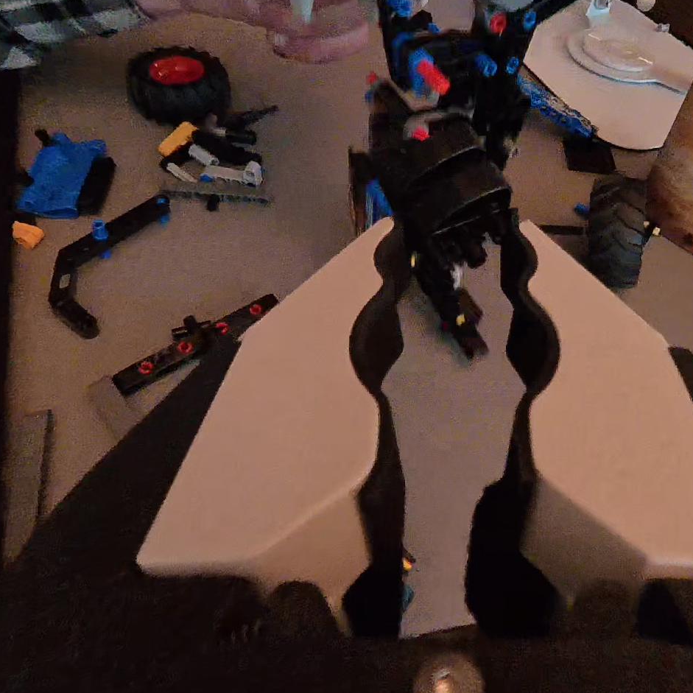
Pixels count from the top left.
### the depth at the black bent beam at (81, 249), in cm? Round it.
~28 cm.

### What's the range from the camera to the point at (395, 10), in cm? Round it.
~17 cm.

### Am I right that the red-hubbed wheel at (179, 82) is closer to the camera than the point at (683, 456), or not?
No.

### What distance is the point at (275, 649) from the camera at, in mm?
~57 mm.

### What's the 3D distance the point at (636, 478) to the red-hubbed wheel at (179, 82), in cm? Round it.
~35 cm.

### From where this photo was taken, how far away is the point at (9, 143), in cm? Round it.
~33 cm.

